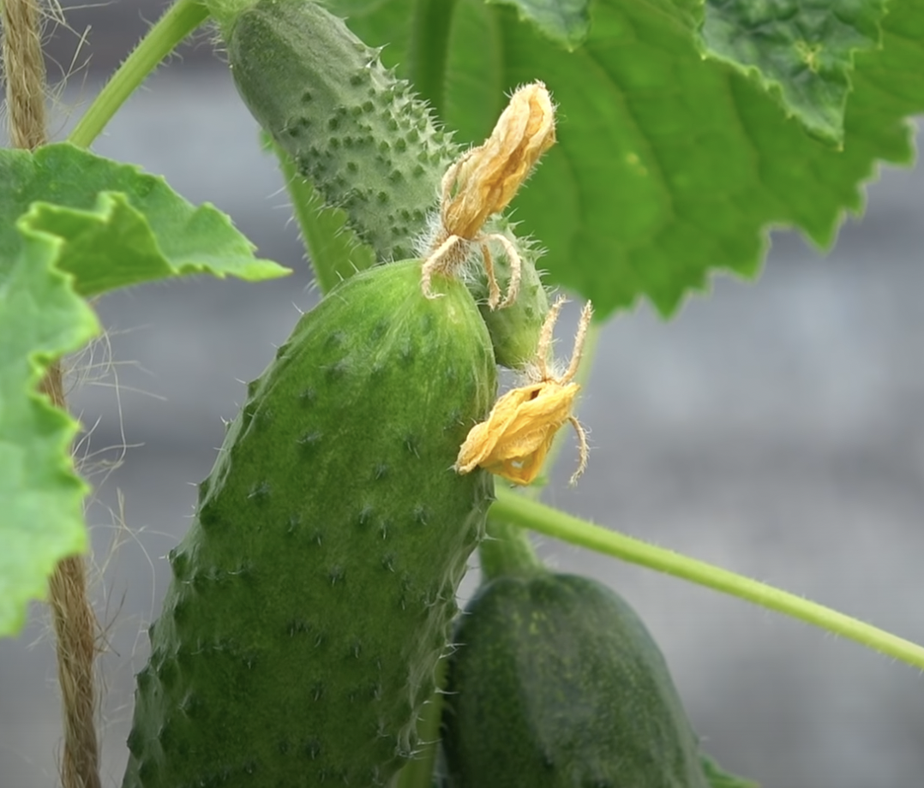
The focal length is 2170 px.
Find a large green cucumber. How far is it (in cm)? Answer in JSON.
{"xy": [322, 552], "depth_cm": 26.5}
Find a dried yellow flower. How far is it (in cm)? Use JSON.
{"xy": [490, 188], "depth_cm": 25.6}
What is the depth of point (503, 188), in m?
0.256
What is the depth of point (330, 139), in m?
0.286
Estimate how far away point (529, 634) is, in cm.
32.9
